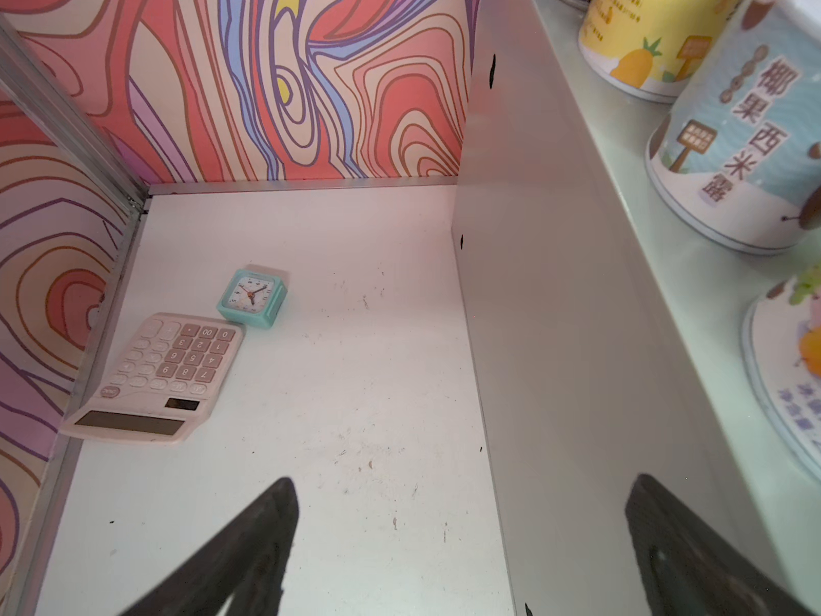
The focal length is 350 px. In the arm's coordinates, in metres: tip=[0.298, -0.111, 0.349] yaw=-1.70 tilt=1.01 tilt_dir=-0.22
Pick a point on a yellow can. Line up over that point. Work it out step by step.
Yellow can: pixel (645, 41)
Going straight down, the gripper lands at: (416, 517)
Offset right in the picture ≈ 0.082 m
Offset up in the picture ≈ 0.174 m
Picture right, in the arm's axes = (cos(yaw), sin(yaw)) = (cos(-1.70), sin(-1.70)) = (-0.129, -0.992)
Picture up, in the arm's axes = (-sin(yaw), cos(yaw)) = (0.992, -0.129)
Move = offset right × picture right + offset up × picture up = 0.082 × (-0.129, -0.992) + 0.174 × (0.992, -0.129) = (0.162, -0.104) m
Target = tip + move = (0.298, -0.111) + (0.162, -0.104) = (0.460, -0.215) m
Length of the move = √(0.162² + (-0.104)²) = 0.193 m
Already lined up (within 0.02 m)? 0.193 ≥ 0.02, so no
